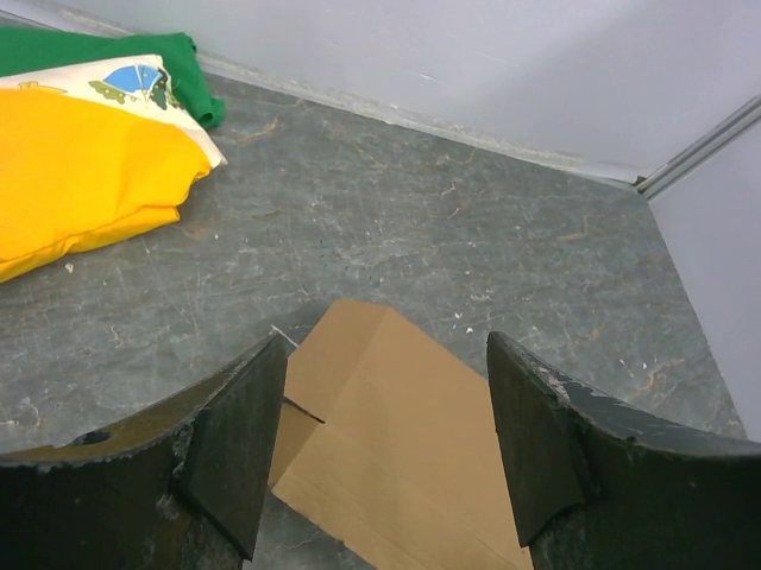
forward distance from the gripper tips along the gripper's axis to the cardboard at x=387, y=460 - 4 cm.
